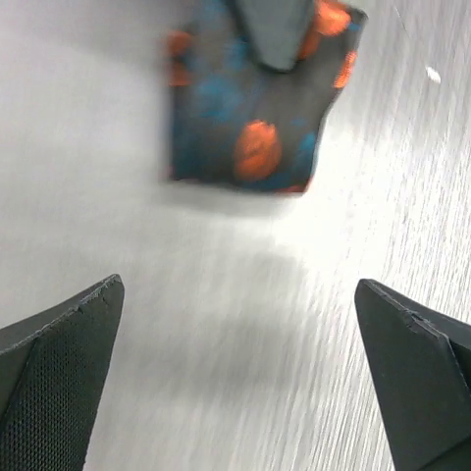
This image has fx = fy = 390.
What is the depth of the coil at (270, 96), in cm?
15.8
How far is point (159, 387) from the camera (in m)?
0.20
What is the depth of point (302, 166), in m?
0.17
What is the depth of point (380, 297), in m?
0.12
